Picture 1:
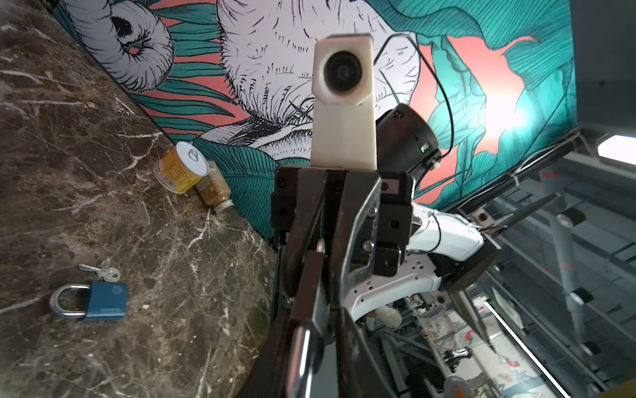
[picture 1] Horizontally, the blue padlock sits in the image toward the left.
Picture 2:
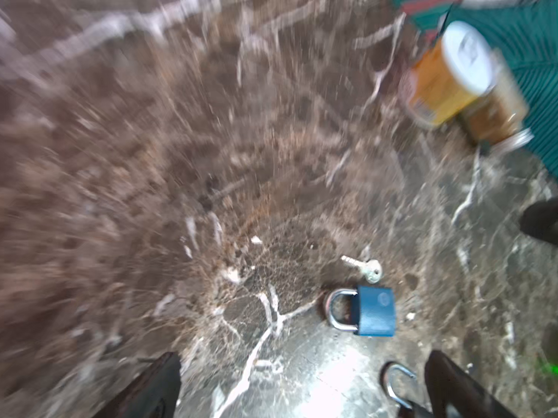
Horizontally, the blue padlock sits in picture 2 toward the right.
